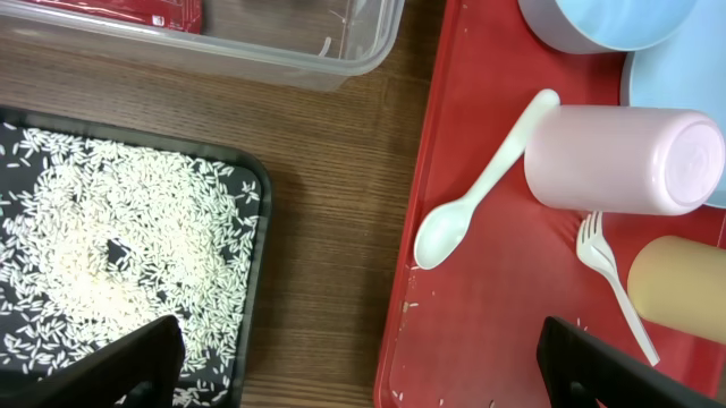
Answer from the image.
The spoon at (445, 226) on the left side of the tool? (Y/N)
N.
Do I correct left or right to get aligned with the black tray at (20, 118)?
left
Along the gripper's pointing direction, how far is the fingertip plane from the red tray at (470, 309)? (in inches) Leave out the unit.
5.7
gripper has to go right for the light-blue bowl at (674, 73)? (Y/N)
Y.
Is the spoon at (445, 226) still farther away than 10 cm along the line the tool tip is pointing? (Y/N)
Y.
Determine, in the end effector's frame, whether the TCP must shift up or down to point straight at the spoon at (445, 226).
down
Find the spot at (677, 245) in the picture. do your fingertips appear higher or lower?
Lower.
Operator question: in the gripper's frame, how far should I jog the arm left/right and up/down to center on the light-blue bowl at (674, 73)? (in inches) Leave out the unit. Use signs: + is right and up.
+9.6, +1.6
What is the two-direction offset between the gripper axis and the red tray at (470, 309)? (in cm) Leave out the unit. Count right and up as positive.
+8.1, -12.2
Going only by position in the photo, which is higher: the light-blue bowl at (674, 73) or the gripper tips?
The light-blue bowl at (674, 73).
